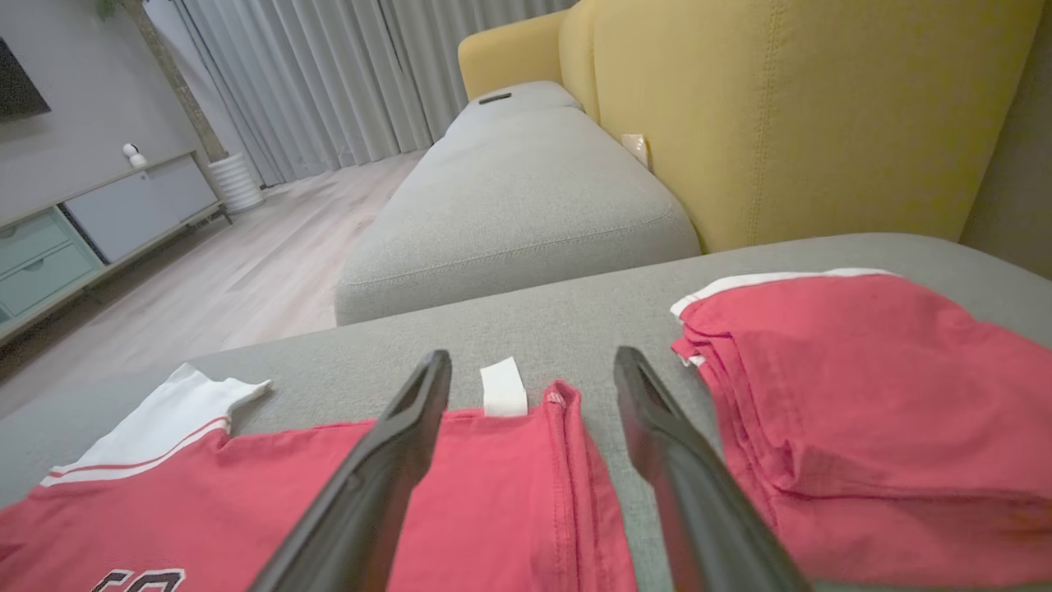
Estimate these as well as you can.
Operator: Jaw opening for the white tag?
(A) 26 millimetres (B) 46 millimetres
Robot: A
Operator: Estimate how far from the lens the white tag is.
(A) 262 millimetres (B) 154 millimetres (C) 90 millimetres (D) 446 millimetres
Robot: A
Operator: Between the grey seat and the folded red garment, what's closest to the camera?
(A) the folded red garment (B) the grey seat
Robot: A
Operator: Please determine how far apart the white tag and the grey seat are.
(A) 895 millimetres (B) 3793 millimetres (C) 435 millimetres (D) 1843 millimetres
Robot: C
